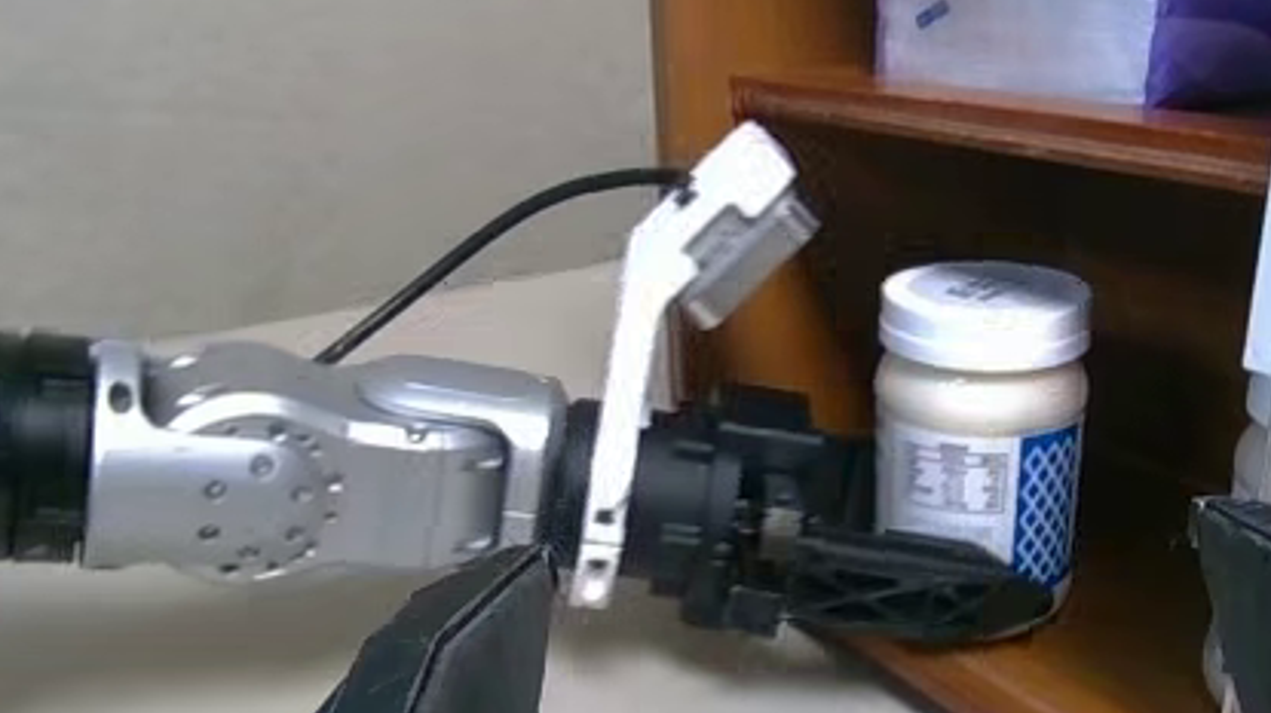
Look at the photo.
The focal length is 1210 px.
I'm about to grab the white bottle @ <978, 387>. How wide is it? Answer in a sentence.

The span of the white bottle @ <978, 387> from edge to edge is 5.3 centimetres.

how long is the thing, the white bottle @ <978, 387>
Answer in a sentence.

End to end, the white bottle @ <978, 387> spans about 7.5 centimetres.

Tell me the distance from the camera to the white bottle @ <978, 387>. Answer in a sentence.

The distance between the lens and the white bottle @ <978, 387> is 30.1 centimetres.

